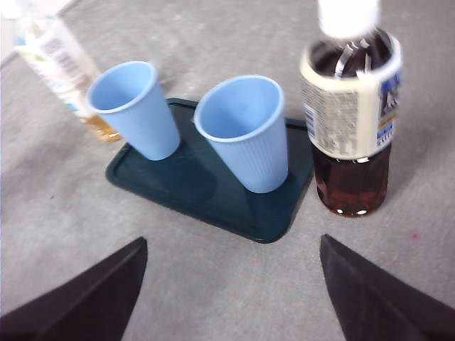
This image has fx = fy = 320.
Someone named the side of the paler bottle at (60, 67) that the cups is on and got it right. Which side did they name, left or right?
right

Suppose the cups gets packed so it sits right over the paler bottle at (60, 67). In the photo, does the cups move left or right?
left

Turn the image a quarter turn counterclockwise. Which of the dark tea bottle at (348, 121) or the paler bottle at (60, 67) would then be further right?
the dark tea bottle

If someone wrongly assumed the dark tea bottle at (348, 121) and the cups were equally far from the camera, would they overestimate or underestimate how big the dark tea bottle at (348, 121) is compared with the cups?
overestimate

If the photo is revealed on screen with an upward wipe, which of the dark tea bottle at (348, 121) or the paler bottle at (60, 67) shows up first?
the dark tea bottle

